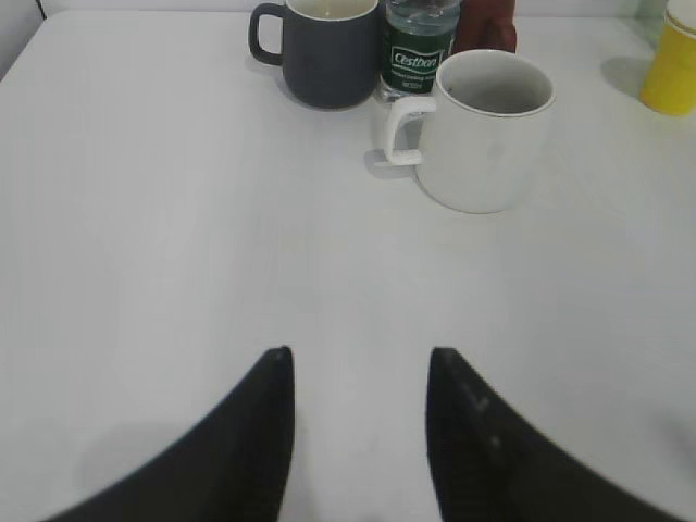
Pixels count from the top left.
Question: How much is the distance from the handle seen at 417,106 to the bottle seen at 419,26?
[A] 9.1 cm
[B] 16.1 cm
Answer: A

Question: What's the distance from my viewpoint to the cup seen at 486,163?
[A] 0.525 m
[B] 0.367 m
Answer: B

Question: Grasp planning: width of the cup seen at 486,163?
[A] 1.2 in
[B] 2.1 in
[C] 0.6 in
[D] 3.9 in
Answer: D

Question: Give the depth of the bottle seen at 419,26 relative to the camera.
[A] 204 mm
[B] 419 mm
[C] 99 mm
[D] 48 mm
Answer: B

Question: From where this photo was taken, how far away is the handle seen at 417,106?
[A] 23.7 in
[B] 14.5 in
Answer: B

